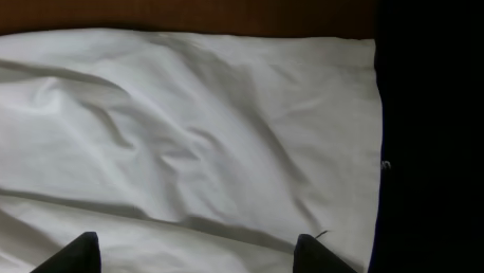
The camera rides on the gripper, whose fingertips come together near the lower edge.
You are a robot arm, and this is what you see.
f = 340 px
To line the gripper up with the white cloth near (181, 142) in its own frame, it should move 15 mm to the left and 52 mm down.
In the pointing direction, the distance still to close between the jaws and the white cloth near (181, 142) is 183 mm.
